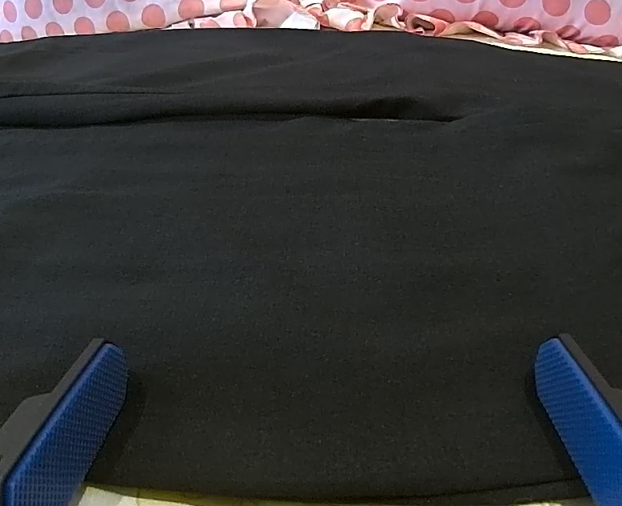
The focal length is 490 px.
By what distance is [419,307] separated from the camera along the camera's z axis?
0.13 m

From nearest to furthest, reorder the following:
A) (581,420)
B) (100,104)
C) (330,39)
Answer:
1. (581,420)
2. (100,104)
3. (330,39)

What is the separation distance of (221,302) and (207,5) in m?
0.40

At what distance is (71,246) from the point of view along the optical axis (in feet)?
0.51

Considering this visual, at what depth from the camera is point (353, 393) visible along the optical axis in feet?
0.36

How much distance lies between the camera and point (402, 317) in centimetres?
12.8

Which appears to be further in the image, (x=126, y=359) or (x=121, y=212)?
(x=121, y=212)

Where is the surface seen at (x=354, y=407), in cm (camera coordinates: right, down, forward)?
(0.9, 3.5, 10.7)

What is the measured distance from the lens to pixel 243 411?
0.11 m

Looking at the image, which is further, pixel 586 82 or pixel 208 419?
pixel 586 82

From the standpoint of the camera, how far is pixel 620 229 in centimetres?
14.8

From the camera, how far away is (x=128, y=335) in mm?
126

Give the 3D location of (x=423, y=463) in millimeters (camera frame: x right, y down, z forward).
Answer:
(23, 44, 94)

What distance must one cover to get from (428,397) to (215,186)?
0.11 meters

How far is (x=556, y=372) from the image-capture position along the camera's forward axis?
9.7cm

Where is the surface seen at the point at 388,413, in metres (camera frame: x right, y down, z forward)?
(0.017, 0.036, 0.105)

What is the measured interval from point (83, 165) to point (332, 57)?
0.604ft

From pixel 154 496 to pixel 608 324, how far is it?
0.400 feet

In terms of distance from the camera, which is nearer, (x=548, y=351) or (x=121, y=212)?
(x=548, y=351)

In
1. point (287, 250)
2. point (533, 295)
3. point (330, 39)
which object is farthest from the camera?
point (330, 39)

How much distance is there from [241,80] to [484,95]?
0.14 m

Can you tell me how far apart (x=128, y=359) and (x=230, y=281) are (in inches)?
1.50

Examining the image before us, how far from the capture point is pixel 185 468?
95 millimetres
